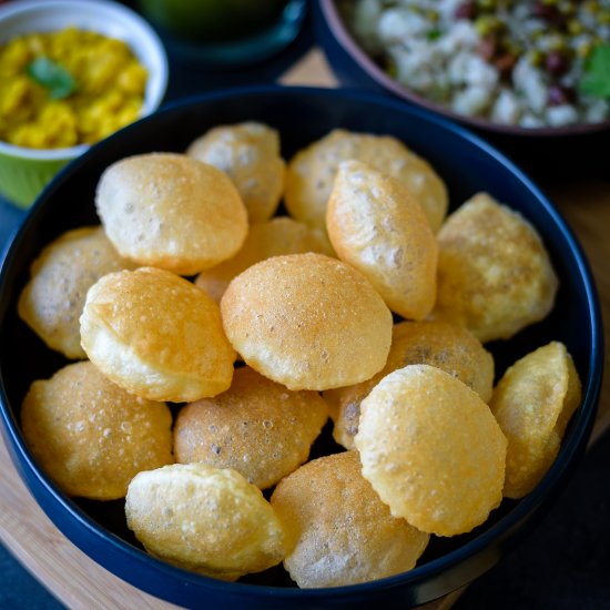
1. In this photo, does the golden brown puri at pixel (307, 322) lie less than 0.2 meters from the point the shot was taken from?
No
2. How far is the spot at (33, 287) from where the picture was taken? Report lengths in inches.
Approx. 18.6 inches
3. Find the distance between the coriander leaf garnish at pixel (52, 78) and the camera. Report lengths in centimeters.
Approx. 60.9 centimeters
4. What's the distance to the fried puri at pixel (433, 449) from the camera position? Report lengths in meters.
Approx. 0.397 meters
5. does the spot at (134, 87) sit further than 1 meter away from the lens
No
